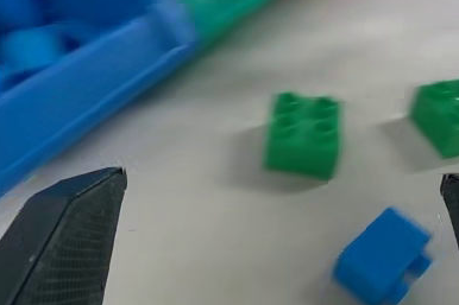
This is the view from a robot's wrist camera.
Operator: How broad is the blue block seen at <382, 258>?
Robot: 3 centimeters or so.
